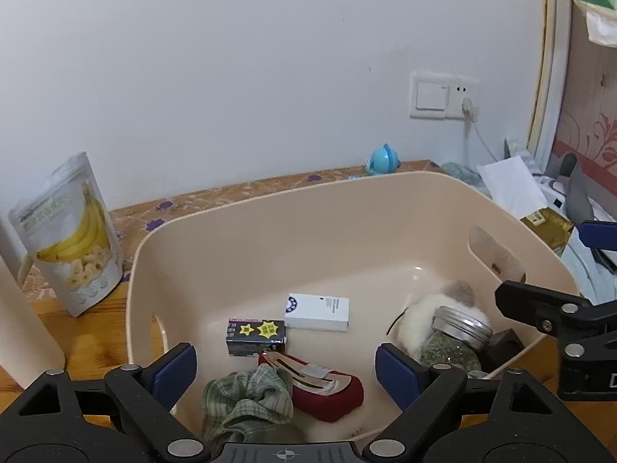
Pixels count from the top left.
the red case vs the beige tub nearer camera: The red case
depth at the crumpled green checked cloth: 20cm
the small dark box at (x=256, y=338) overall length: 5cm
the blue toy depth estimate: 49cm
